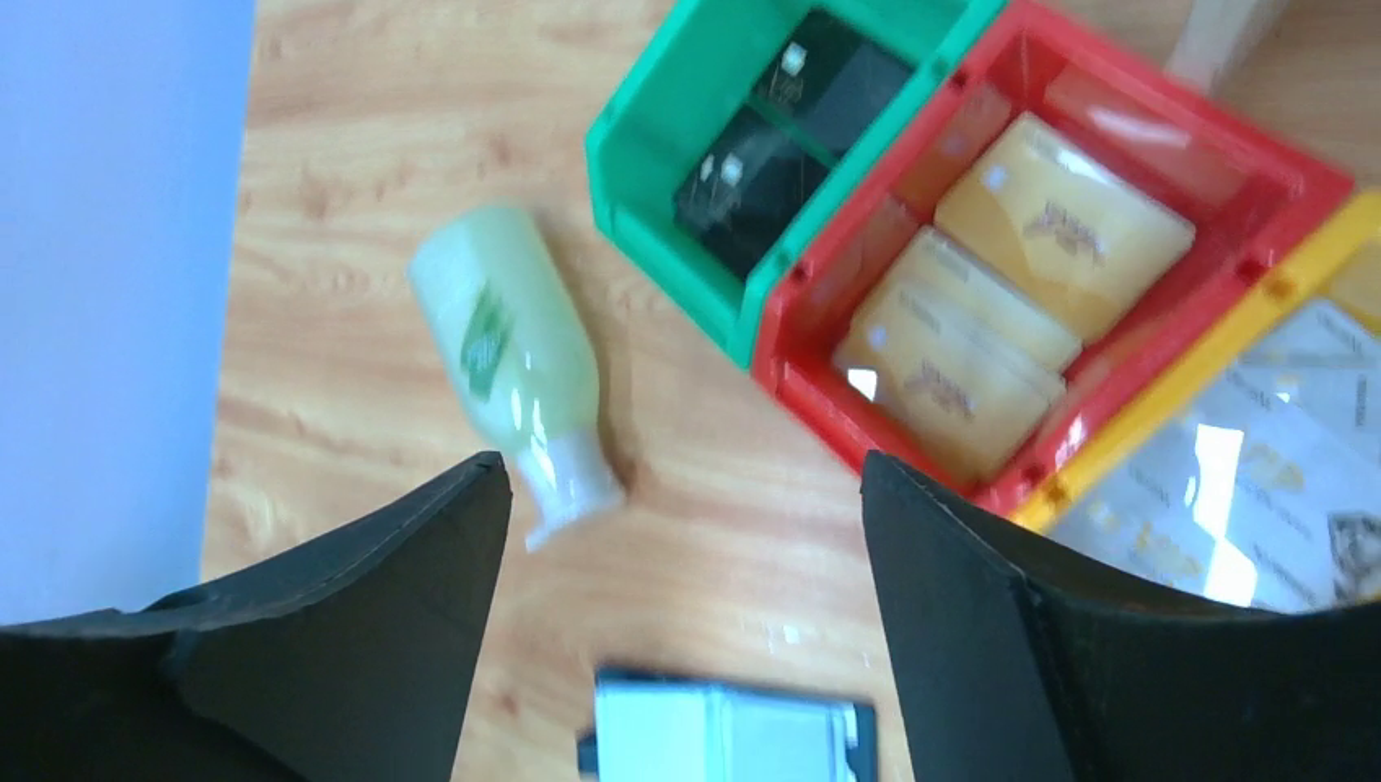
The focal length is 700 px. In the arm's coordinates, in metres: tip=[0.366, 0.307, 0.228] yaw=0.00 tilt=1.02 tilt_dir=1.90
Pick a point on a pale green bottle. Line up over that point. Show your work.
Pale green bottle: at (510, 338)
Going straight down, the gripper lands at: (876, 448)
Offset right in the picture ~ -0.176 m
Offset up in the picture ~ 0.057 m
Picture right, in the arm's axes = (cos(yaw), sin(yaw)) = (cos(0.00), sin(0.00)) = (1.000, 0.000)
Picture up, in the arm's axes = (-sin(yaw), cos(yaw)) = (0.000, 1.000)
Move = offset right * picture right + offset up * picture up = -0.176 * (1.000, 0.000) + 0.057 * (0.000, 1.000) = (-0.176, 0.057) m
Goal = tip + move = (0.366, 0.307) + (-0.176, 0.057) = (0.190, 0.364) m
Distance to move = sqrt((-0.176)**2 + 0.057**2) = 0.185 m
Lined up before the move (within 0.02 m)? 0.185 >= 0.02, so no
